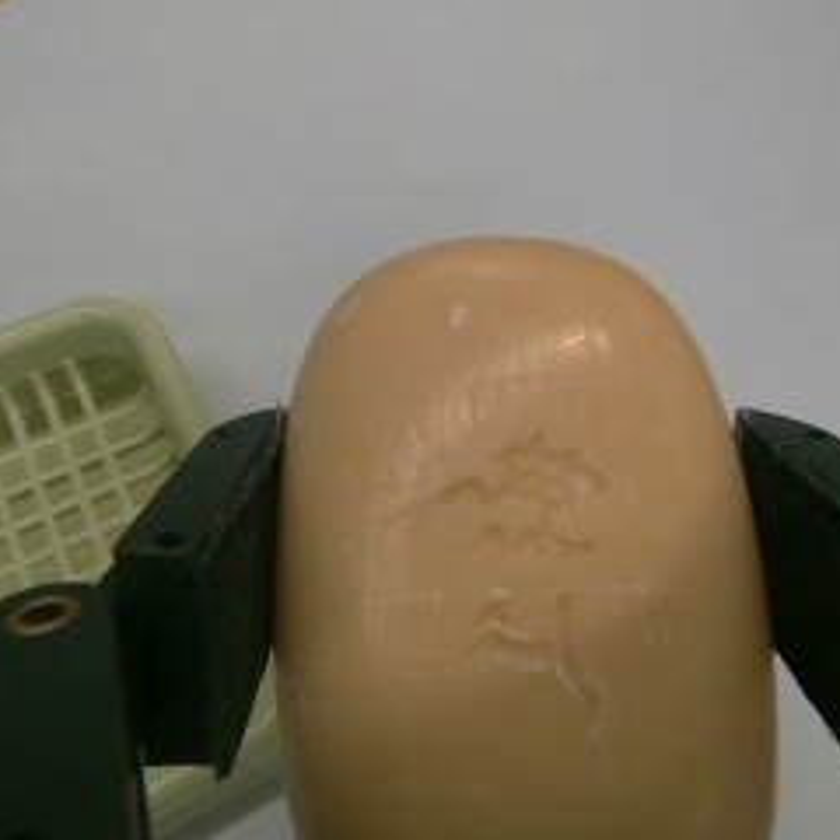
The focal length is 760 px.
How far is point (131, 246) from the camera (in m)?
0.24
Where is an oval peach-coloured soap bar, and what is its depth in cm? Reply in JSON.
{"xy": [526, 694], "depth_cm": 7.2}
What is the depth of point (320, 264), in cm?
24.6
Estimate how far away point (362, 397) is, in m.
0.08
